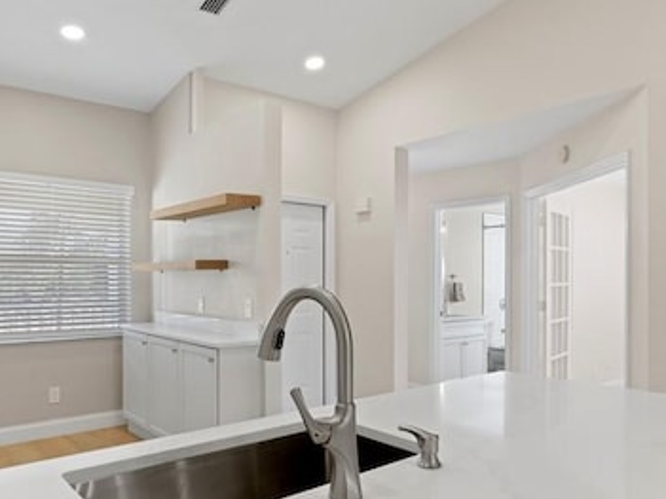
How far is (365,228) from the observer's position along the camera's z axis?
5.07 metres

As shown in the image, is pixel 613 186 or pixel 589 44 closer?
pixel 589 44

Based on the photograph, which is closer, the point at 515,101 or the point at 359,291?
the point at 515,101

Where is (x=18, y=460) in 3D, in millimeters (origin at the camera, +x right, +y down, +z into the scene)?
(-2306, 1543, 3908)

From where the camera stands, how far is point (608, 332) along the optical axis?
22.1 feet

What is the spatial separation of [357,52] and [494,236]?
12.4 ft

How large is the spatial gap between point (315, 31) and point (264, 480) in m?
3.56

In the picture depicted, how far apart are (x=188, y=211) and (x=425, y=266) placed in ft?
9.20

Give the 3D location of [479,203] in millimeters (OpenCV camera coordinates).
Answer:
(1424, -433, 5675)

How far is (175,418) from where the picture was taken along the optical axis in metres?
3.94

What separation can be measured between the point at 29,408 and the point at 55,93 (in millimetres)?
2608

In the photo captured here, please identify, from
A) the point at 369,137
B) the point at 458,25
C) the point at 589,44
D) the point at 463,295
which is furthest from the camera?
the point at 463,295

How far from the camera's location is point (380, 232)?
16.2ft

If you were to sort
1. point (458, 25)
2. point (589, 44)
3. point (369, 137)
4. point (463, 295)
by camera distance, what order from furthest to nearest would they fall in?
point (463, 295), point (369, 137), point (458, 25), point (589, 44)

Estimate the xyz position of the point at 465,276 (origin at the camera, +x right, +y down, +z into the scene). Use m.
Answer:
(1.56, 0.33, 6.77)

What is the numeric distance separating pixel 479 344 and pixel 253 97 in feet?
12.3

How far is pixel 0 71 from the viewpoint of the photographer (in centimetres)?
421

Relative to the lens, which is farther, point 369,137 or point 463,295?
point 463,295

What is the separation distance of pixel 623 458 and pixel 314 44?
3.80 meters

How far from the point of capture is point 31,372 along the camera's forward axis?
14.5ft

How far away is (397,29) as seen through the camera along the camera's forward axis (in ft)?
14.1

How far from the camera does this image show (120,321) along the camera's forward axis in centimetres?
500

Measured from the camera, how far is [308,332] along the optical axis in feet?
16.2
